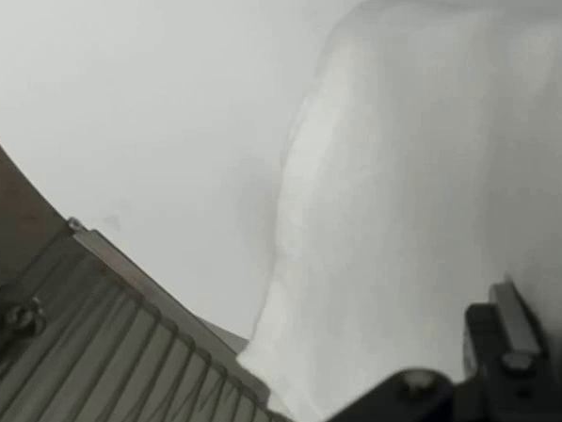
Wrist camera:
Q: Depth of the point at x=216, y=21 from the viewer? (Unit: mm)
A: 618 millimeters
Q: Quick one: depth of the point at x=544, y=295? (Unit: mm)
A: 142 millimeters
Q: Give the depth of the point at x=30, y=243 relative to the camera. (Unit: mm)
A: 1819 millimeters
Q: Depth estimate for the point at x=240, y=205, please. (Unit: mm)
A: 707 millimeters
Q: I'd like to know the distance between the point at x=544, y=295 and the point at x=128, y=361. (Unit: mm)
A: 221 millimeters
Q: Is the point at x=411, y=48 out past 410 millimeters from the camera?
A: No
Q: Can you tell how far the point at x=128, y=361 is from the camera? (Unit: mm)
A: 320 millimeters
